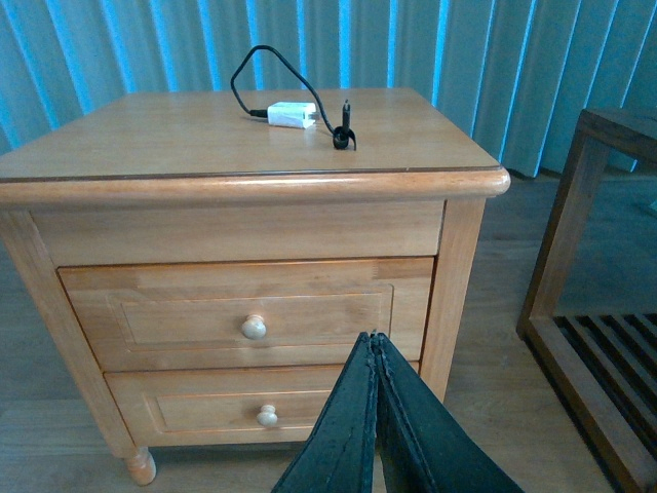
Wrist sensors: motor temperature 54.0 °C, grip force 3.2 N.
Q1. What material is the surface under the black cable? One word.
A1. Wood

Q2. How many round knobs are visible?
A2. There are two round knobs visible.

Q3. From the camera, how far is the dark wooden rack at pixel [564, 228]? Round it.
A3. That's 0.71 m.

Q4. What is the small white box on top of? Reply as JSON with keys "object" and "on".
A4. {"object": "small white box", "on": "wooden cabinet"}

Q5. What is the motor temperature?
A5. The motor temperature is 54.0 °C.

